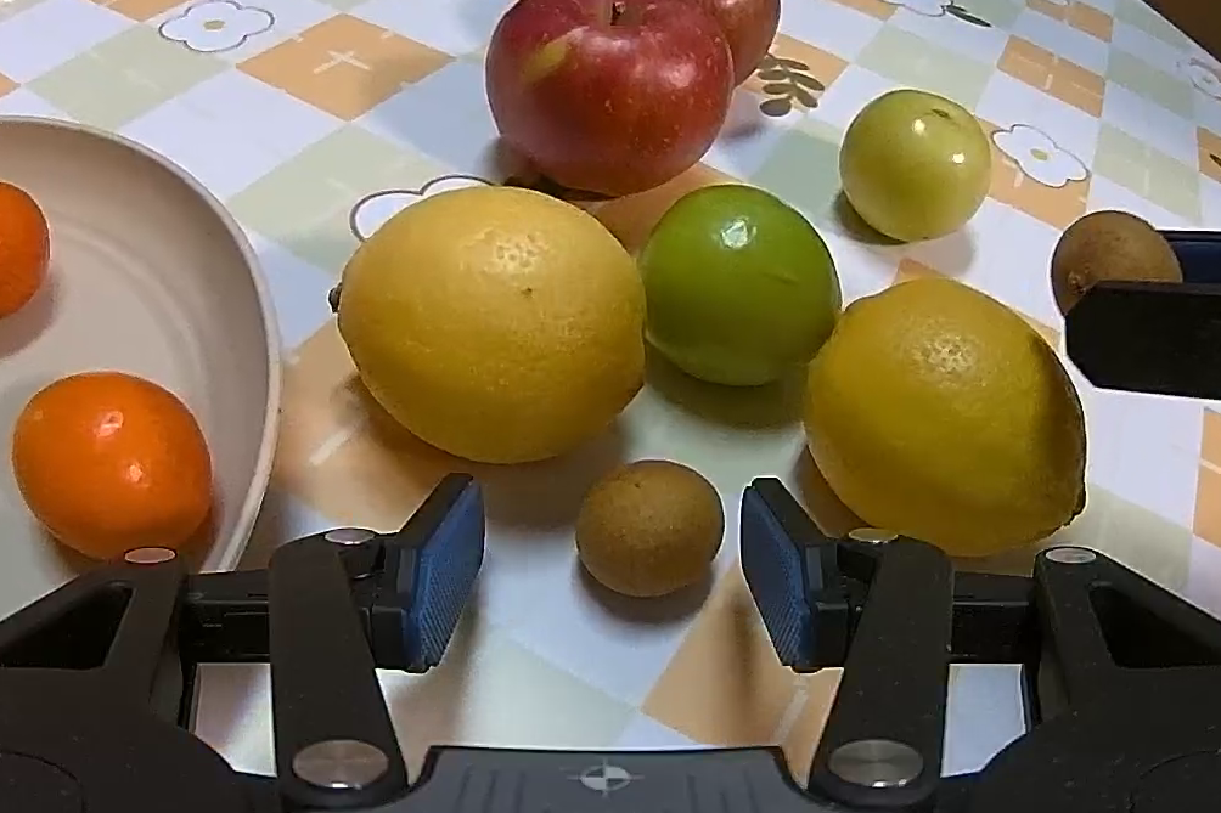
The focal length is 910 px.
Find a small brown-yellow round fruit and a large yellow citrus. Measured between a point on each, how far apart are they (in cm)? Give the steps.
Small brown-yellow round fruit: pixel (648, 521), depth ≈ 16.3 cm
Large yellow citrus: pixel (493, 312), depth ≈ 15.9 cm
Difference in the image plane ≈ 4.7 cm
Depth difference = 16.3 - 15.9 = 0.4 cm
Straight-line distance = √(difference in the image plane² + depth difference²) = √(4.7² + 0.4²) = 4.7 cm
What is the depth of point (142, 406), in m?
0.145
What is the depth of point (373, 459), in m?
0.188
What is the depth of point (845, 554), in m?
0.112
